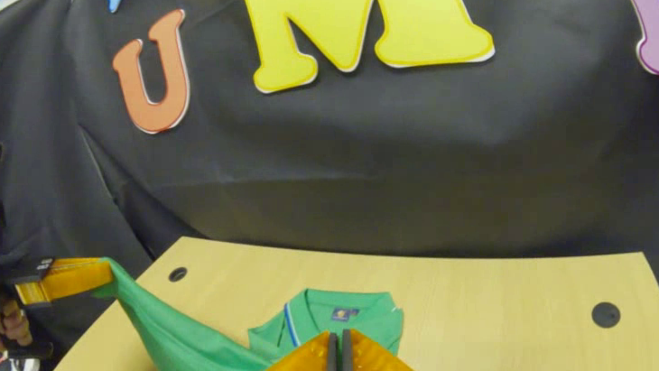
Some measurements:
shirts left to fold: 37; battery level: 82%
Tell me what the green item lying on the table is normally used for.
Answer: Wearing on the upper body
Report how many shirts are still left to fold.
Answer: There are 37 shirts left to fold.
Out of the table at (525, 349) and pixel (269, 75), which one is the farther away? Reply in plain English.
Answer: Pixel (269, 75) lies farther out.
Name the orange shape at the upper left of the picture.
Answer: It is an orange letter U.
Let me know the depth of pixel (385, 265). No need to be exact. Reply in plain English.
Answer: The camera is 49 cm from pixel (385, 265).
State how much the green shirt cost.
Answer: I can't tell from the photo how much the shirt cost.
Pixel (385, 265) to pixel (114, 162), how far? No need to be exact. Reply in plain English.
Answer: About 83 cm, straight-line.
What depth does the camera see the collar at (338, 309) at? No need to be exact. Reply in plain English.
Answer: Approximately 42 cm.
